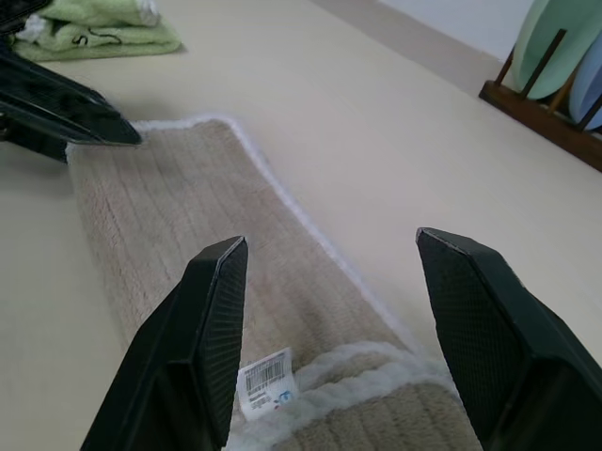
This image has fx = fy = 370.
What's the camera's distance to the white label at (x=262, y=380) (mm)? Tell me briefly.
The white label at (x=262, y=380) sits 148 millimeters from the camera.

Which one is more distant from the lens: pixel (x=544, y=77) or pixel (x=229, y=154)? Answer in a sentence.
In terms of distance to the camera, between pixel (x=544, y=77) and pixel (x=229, y=154) the larger belongs to pixel (x=544, y=77).

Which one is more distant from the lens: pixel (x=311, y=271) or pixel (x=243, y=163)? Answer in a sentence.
In this photo, of pixel (x=311, y=271) and pixel (x=243, y=163), the more distant one is pixel (x=243, y=163).

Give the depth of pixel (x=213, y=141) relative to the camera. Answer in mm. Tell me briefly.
The camera sees pixel (x=213, y=141) at a depth of 274 millimeters.

